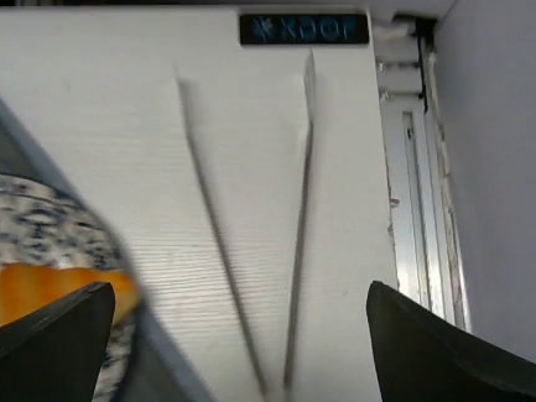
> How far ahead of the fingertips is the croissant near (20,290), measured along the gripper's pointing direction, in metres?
0.079 metres.
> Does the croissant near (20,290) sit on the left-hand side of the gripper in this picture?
Yes.
